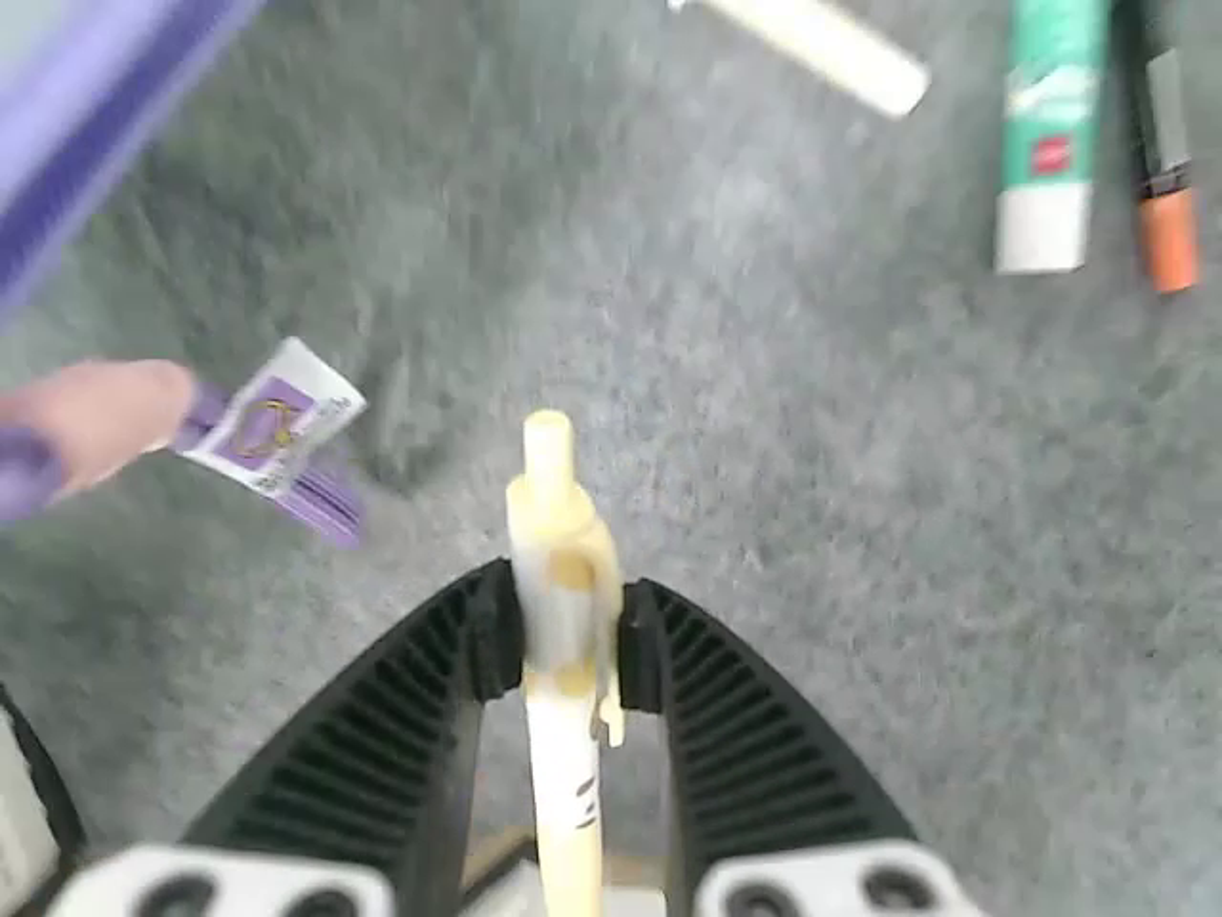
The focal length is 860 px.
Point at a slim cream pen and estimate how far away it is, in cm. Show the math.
Location: (562, 549)
Opposite edges: (523, 667), (614, 659)
Size in pixels = sqrt((614 - 523)^2 + (667 - 659)^2) = 91 px
Real size ≈ 1.3 cm
Depth = focal length * real size / size in pixels = 860 * 1.3 / 91 = 12.3 cm
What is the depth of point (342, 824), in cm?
8.1
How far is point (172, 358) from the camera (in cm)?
24.4
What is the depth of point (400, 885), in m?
0.077
